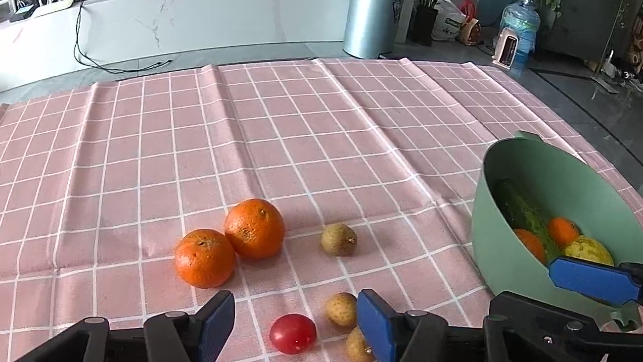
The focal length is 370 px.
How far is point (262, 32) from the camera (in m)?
1.591
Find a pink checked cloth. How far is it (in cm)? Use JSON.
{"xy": [41, 215], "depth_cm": 29.2}
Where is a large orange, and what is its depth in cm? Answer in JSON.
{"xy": [253, 224], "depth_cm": 26.4}
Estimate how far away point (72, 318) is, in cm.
22.9
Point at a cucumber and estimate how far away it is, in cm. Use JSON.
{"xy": [520, 213], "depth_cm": 28.1}
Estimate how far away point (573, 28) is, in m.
2.066
